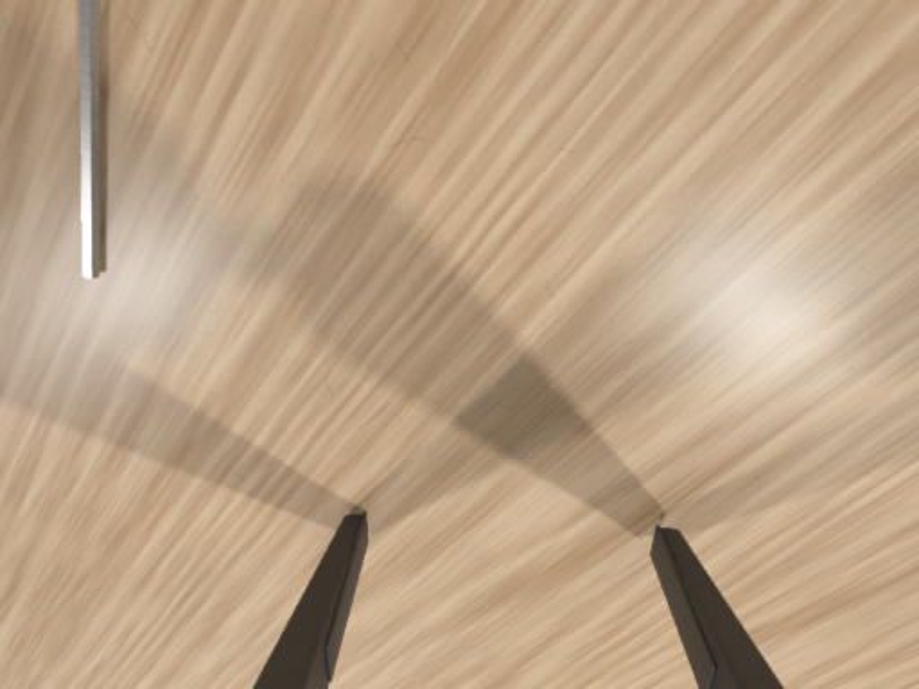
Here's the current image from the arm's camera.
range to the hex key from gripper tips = 5 inches
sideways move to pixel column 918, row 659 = 5 inches to the right
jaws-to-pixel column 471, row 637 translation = 0 inches to the left, 2 inches down, 0 inches forward
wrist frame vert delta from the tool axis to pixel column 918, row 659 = 2 inches down
